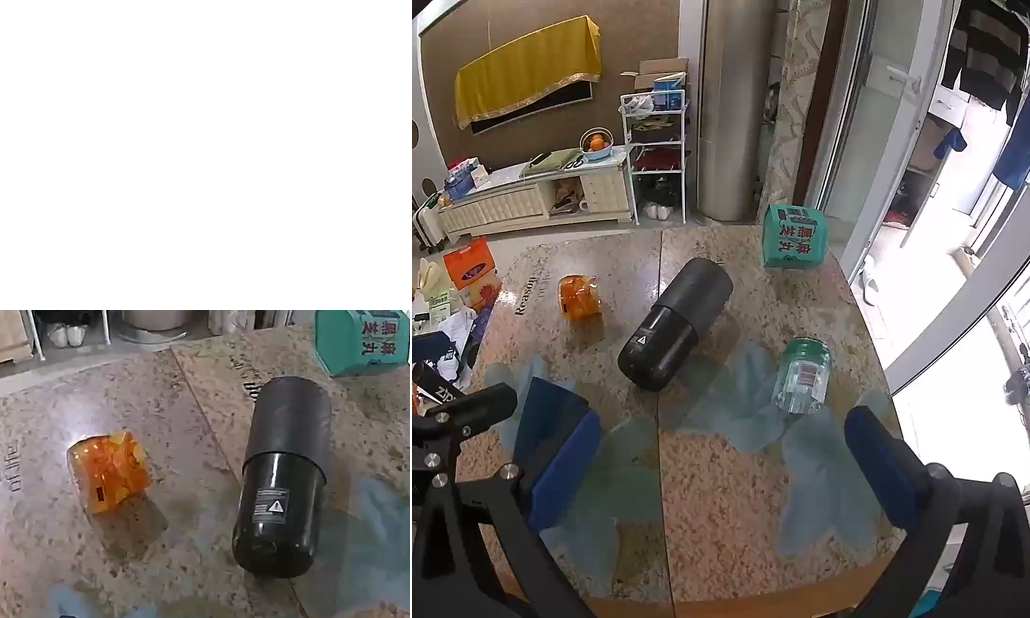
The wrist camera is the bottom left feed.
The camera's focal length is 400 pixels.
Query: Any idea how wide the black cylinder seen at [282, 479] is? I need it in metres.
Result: Approximately 0.069 m.
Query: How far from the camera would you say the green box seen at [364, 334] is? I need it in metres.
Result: Approximately 0.417 m.
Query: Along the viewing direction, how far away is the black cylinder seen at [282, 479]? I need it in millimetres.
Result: Approximately 310 mm.
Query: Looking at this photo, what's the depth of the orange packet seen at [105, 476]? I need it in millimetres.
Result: Approximately 302 mm.
